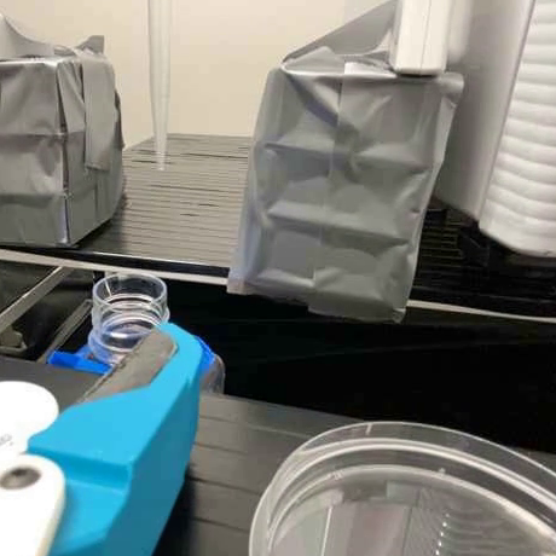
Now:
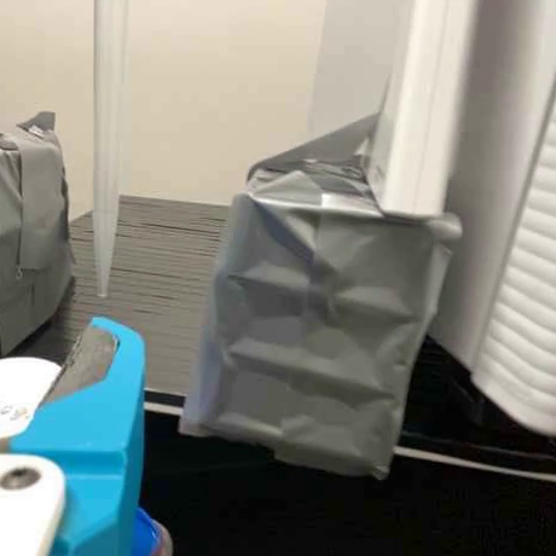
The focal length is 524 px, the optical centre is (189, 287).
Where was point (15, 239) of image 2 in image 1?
[81, 139]
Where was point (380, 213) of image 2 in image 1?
[393, 74]
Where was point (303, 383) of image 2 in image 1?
[331, 237]
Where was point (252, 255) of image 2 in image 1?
[285, 124]
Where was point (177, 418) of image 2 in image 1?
[224, 286]
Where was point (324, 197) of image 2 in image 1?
[346, 66]
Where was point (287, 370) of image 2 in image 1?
[316, 226]
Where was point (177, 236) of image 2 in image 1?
[216, 161]
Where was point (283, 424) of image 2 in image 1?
[314, 276]
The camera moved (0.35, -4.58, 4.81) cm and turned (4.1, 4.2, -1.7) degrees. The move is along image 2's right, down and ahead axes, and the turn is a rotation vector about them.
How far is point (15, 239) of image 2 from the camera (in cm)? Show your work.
Same point in image 1: (81, 139)
Lens distortion: small
Without the rotation = (81, 139) rotated by (-4.1, -4.2, 1.7) degrees = (46, 173)
Disparity in y = 173 - 239 = -66 px
Pixels from centre = 173 - 287 = -114 px
Depth = (focal length * move down - pixels from centre * move ahead) / disparity = (524 * (-4.58) - (-114) * 4.81) / (-66) = (-2399.92 - (-548.34)) / (-66) = -1851.58 / (-66) = 28.1 cm
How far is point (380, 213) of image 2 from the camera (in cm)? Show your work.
Same point in image 1: (393, 74)
Lens distortion: small
Without the rotation = (393, 74) rotated by (-4.1, -4.2, 1.7) degrees = (351, 126)
Disparity in y = 126 - 213 = -87 px
Pixels from centre = 126 - 287 = -161 px
Depth = (focal length * move down - pixels from centre * move ahead) / disparity = (524 * (-4.58) - (-161) * 4.81) / (-87) = (-2399.92 - (-774.41)) / (-87) = -1625.51 / (-87) = 18.7 cm
